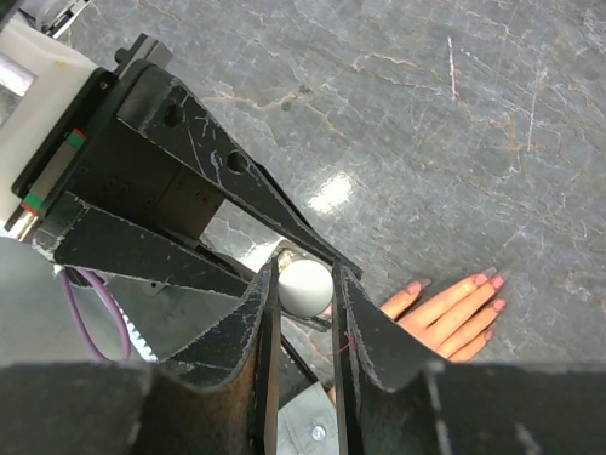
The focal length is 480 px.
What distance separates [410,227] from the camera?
47.4cm

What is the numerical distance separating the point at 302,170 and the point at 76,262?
1.198 ft

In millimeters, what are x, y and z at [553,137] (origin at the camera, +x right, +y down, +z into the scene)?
(244, -87, 451)

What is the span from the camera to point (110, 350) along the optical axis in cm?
53.0

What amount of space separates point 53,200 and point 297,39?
42.5cm

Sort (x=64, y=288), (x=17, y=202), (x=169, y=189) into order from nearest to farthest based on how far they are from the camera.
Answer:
(x=17, y=202), (x=169, y=189), (x=64, y=288)

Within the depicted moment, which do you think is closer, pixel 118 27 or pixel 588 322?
pixel 588 322

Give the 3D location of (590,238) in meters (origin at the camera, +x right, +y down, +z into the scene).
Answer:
(0.271, 0.010, 0.437)

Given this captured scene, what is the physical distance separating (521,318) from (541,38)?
10.95 inches

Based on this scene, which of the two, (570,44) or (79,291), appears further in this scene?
(79,291)

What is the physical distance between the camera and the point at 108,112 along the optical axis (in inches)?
5.90

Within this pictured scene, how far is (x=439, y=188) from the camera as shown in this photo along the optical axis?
47.1 centimetres

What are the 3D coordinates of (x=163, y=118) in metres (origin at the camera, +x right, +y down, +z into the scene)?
(-0.044, -0.035, 0.150)

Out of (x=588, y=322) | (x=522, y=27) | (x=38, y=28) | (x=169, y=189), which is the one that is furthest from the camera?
(x=38, y=28)

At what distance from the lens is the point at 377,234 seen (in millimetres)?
480

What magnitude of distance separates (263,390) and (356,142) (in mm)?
437

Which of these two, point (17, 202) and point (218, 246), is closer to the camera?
point (17, 202)

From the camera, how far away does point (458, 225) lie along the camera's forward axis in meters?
0.46

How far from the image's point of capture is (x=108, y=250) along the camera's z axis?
0.16 meters

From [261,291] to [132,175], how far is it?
0.08m

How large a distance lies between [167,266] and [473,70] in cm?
41.0

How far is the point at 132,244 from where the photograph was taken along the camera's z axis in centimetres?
16.4

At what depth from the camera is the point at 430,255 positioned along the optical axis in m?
0.47
